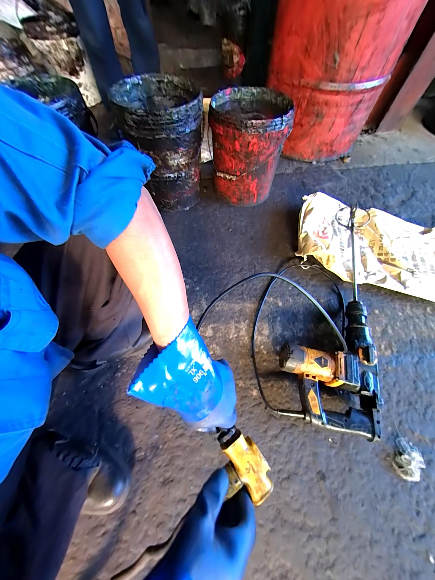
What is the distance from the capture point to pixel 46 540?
31.3 cm

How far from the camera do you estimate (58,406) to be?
56.4cm

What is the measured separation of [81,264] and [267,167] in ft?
2.577

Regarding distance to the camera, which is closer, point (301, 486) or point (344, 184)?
point (301, 486)

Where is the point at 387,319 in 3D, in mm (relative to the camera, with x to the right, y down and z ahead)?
(576, 99, 693)

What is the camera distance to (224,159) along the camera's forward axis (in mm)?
800

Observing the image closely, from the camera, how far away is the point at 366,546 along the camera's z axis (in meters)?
0.441

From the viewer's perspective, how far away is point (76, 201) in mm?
192

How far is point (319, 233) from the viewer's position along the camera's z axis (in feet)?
2.625

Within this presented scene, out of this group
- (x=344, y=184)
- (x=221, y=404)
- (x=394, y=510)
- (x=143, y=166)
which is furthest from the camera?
(x=344, y=184)

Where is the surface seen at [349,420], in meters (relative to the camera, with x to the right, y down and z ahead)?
(0.325, 0.320, 0.500)

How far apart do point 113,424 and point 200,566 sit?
424 millimetres

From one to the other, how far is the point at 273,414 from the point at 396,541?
336 millimetres

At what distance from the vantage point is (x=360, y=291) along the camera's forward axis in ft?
2.423

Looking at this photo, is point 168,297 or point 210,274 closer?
point 168,297

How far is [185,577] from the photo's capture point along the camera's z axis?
0.208m

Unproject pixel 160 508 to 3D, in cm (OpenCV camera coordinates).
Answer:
(-13.2, 50.6, 47.2)

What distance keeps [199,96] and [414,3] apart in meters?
0.875

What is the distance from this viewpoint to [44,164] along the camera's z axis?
0.570 ft

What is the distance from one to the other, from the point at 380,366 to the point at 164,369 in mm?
689

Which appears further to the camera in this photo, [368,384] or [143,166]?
[368,384]

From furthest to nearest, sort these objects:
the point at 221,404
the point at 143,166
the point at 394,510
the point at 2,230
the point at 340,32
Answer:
1. the point at 340,32
2. the point at 394,510
3. the point at 221,404
4. the point at 143,166
5. the point at 2,230

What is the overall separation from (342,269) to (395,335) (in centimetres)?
26.9
